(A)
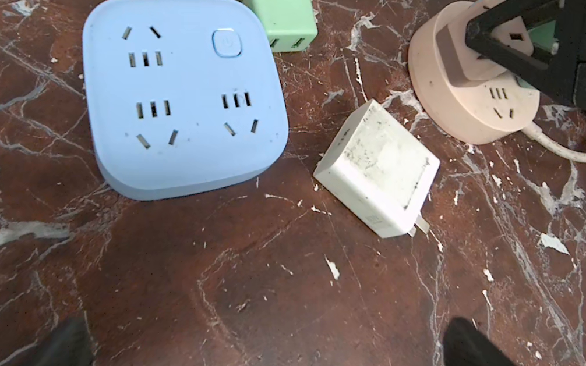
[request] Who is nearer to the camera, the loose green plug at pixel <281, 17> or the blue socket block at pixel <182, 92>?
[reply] blue socket block
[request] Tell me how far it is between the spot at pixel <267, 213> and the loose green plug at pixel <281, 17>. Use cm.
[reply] 11.0
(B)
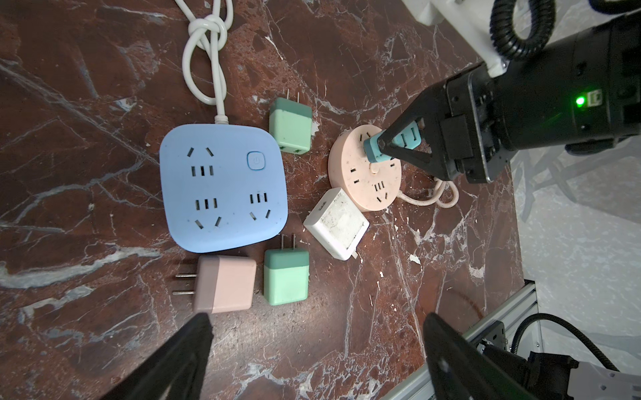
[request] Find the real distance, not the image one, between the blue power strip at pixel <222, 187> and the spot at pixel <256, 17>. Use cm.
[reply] 18.4
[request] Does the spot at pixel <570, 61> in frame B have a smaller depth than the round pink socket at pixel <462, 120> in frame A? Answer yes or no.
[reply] yes
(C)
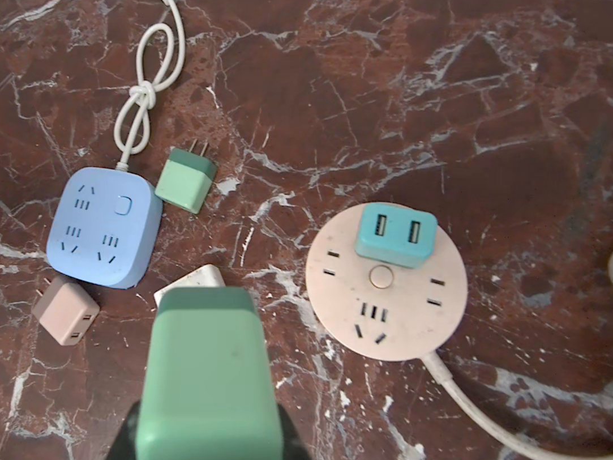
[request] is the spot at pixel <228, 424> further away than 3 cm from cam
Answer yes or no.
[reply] yes
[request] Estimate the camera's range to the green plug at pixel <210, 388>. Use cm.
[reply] 7.2
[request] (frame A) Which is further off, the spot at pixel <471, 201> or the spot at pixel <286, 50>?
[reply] spot at pixel <471, 201>
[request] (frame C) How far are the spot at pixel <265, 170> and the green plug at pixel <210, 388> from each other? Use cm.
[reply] 28.3
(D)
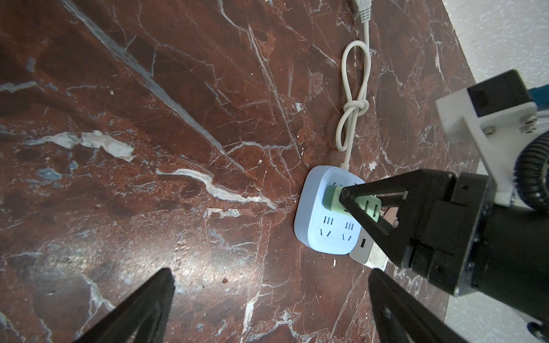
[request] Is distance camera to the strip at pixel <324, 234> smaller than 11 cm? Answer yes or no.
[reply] no
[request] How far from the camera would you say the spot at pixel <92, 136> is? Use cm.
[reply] 13.8
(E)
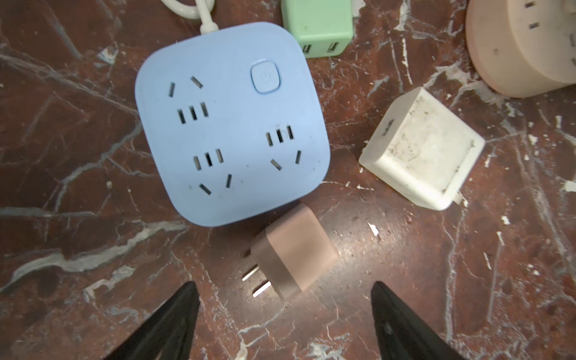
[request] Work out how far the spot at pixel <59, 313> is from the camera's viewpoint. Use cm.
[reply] 13.8
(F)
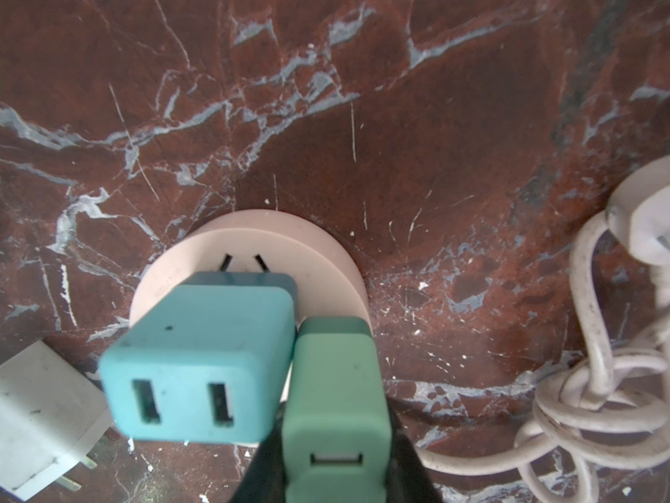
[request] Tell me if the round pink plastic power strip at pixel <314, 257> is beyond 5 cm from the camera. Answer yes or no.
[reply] yes
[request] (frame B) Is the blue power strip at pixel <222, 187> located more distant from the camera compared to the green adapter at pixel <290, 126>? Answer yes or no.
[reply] no
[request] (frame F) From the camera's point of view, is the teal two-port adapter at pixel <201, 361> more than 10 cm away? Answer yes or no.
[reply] no
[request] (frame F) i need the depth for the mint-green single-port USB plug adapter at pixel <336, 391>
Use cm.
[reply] 7.2
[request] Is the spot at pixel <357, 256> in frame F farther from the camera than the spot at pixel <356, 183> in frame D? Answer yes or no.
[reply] no
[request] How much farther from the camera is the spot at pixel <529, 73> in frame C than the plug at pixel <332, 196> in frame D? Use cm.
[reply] 13.7
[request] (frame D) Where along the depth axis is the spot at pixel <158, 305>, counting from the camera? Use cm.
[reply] 8.3
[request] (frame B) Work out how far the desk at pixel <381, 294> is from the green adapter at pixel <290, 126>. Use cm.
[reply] 24.0
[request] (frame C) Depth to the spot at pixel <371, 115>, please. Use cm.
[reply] 34.6
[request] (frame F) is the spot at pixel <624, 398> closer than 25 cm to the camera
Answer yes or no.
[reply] yes
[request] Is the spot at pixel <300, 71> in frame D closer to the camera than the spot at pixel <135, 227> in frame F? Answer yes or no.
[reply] no
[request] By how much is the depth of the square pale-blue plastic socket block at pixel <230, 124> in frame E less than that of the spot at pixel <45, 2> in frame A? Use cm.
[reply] 8.5
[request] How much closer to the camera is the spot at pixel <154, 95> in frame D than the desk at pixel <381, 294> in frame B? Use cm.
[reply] 15.6
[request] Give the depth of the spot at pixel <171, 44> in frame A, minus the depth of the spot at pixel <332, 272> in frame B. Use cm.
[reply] -8.2
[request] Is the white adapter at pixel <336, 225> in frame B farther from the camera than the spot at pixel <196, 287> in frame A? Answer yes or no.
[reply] yes
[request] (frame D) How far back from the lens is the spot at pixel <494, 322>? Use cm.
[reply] 54.8
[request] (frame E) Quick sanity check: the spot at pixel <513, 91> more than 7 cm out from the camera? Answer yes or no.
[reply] yes
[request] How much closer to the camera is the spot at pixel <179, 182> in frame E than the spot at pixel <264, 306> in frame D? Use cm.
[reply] 11.8
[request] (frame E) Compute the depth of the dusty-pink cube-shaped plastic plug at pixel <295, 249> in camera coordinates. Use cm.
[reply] 12.7
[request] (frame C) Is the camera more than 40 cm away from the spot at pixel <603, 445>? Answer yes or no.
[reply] no
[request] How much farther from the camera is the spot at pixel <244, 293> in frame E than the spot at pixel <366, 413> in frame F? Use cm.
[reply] 8.3
